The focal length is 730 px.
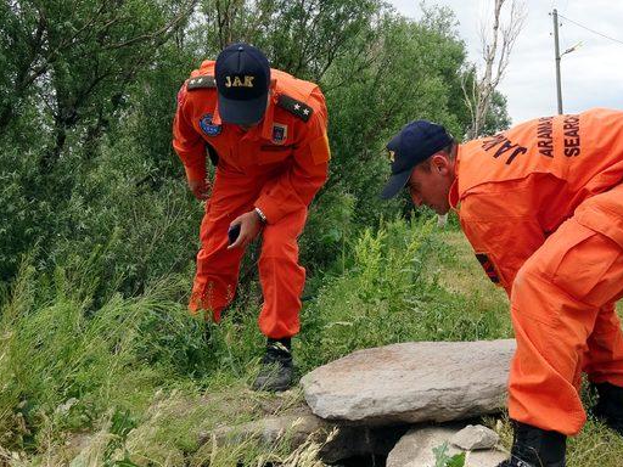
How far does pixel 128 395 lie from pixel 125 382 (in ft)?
0.54

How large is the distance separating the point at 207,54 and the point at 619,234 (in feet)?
13.3

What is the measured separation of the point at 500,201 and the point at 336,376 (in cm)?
130

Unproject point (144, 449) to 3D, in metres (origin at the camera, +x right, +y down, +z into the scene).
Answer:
(-0.57, 0.73, 2.48)

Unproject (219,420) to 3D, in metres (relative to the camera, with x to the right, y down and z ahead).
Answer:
(-0.41, 0.83, 3.23)

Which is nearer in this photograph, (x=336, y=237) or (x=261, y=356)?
(x=261, y=356)

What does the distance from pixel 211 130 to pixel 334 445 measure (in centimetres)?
169

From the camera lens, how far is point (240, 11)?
5.89 meters

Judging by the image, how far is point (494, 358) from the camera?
354 centimetres

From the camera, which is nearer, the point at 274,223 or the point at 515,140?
the point at 515,140

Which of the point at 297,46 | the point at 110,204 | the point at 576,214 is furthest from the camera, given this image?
the point at 297,46

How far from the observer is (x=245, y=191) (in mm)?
4043

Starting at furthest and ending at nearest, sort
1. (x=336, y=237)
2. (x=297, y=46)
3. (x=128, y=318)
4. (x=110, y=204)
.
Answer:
1. (x=336, y=237)
2. (x=297, y=46)
3. (x=110, y=204)
4. (x=128, y=318)

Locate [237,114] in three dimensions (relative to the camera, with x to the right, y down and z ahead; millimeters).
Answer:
(-344, -555, 3413)

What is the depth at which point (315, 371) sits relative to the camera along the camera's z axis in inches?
144

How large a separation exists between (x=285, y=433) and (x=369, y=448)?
2.12 feet

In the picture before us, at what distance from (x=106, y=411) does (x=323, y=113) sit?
185 cm

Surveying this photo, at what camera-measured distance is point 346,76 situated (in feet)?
23.6

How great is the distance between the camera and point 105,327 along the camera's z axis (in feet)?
11.2

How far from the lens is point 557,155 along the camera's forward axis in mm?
2825

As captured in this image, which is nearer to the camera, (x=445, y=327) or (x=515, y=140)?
(x=515, y=140)

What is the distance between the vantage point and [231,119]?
3416mm

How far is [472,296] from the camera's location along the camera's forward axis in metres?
6.59
